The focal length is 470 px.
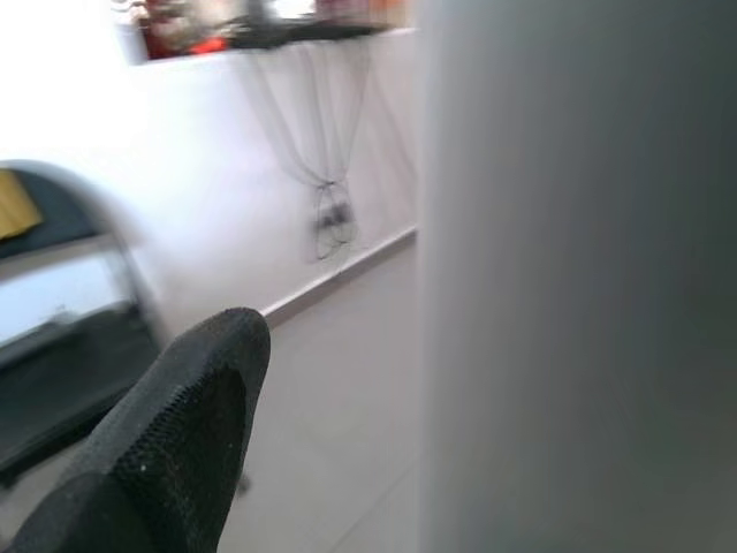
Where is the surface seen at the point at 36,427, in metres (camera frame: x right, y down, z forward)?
(-0.556, 0.262, 0.768)

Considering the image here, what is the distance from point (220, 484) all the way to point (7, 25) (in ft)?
3.472

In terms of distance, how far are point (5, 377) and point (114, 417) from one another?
1.000 metres

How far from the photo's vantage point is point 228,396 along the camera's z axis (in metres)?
0.072

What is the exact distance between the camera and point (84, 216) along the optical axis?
35.38 inches

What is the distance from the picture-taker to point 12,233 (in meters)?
0.830

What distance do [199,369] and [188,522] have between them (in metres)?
0.020

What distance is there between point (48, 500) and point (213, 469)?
2.0 centimetres

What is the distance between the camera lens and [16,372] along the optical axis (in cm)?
83.0

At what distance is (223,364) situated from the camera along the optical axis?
7.2 cm

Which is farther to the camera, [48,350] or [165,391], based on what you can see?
[48,350]

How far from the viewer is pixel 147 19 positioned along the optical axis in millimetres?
944

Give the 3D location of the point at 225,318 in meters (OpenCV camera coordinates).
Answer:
(-0.028, 0.009, 0.088)

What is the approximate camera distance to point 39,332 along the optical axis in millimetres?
876

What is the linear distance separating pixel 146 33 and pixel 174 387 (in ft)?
3.630

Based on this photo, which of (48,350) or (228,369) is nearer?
(228,369)

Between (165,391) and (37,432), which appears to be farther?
(37,432)

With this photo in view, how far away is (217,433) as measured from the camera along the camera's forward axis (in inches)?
2.66

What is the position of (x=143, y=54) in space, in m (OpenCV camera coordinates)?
(-0.468, -0.440, 0.951)

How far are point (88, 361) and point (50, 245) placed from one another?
0.761 feet

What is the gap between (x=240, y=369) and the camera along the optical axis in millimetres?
76
